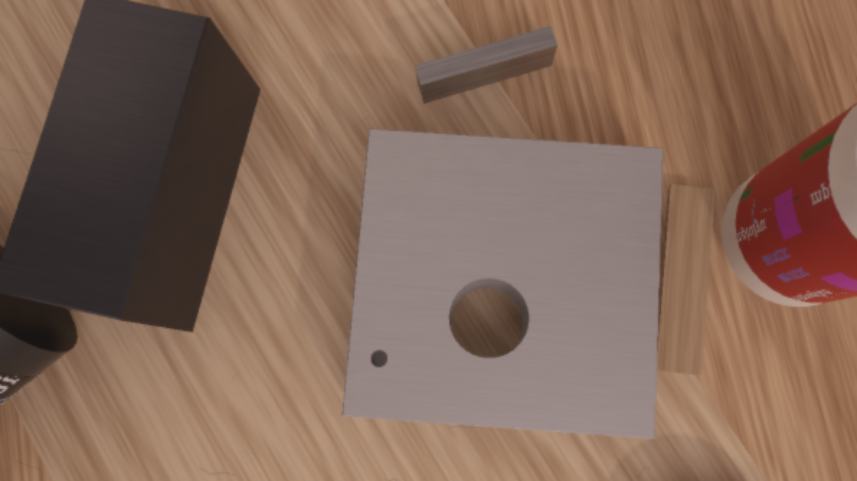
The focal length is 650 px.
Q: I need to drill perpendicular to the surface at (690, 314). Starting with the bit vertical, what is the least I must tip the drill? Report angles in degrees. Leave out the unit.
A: 0
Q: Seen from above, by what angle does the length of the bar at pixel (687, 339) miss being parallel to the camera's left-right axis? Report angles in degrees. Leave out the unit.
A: 83
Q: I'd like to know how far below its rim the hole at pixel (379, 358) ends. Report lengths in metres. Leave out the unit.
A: 0.011
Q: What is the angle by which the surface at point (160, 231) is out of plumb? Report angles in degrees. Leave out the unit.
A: 0
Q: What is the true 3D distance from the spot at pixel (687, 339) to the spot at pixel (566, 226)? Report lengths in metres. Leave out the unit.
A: 0.075
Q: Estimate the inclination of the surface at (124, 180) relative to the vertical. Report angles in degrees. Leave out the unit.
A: 90
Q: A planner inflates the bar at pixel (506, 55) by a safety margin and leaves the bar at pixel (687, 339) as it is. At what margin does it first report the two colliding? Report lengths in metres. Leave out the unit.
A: 0.078
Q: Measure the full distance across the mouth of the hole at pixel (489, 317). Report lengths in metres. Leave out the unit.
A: 0.032
